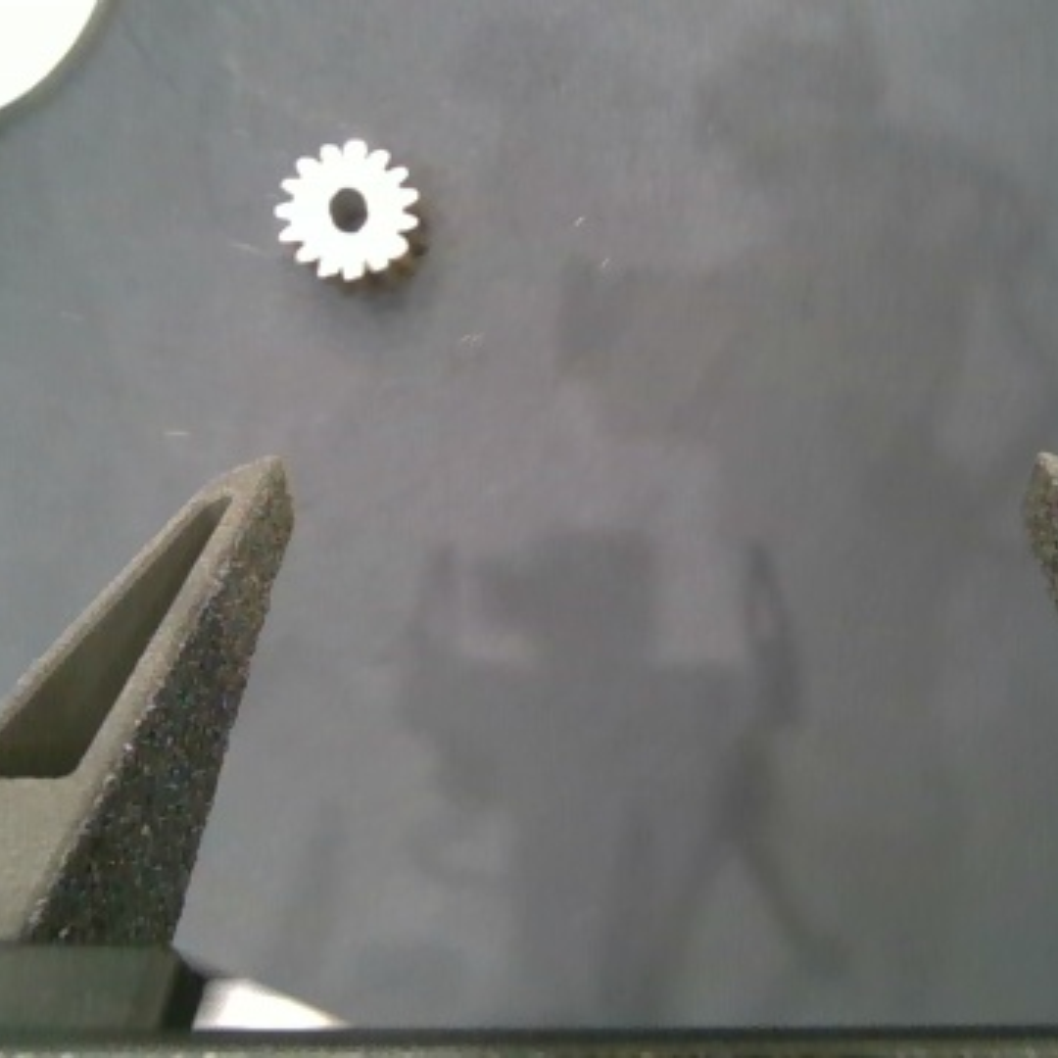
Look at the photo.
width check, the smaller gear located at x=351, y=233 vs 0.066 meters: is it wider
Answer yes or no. No
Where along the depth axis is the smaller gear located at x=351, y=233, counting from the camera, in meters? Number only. 0.31
